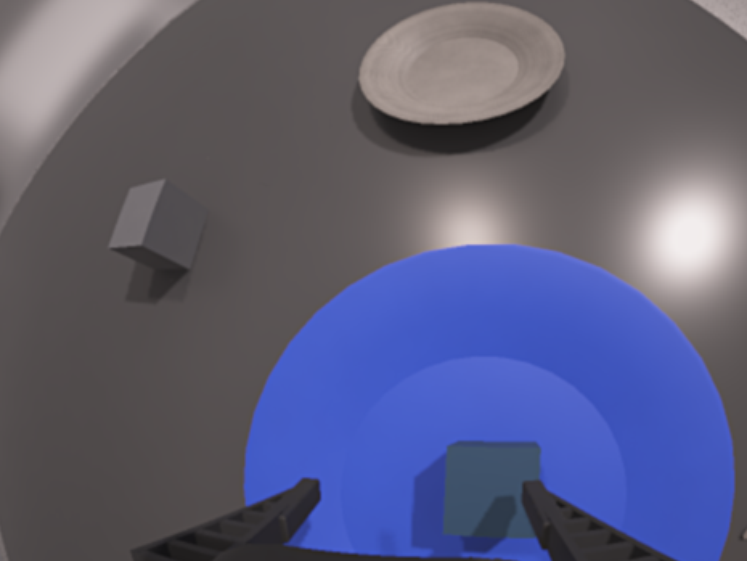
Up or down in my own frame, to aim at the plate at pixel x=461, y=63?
up

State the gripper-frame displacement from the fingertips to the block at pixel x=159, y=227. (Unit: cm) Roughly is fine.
left by 19, up by 13, forward by 8

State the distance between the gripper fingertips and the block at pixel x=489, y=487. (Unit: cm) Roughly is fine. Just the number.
3

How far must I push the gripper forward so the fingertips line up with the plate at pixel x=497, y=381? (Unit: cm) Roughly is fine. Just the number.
6

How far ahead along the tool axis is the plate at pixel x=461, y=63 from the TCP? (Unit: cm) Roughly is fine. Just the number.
11

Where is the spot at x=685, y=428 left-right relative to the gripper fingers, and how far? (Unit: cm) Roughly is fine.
right by 12

